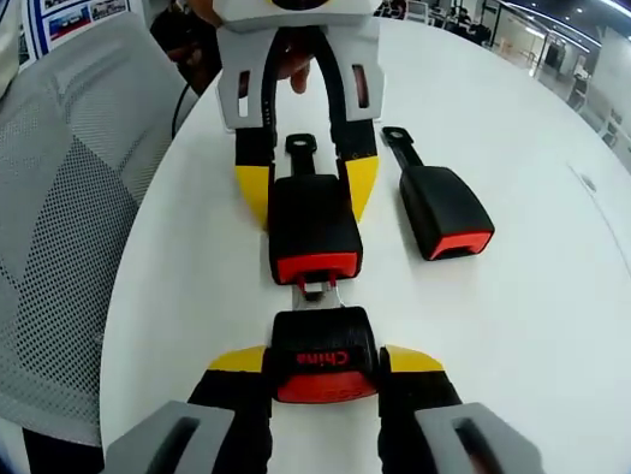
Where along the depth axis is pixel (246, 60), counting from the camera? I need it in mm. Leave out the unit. 111
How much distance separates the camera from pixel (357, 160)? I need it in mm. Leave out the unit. 149
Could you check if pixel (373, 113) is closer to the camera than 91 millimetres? no
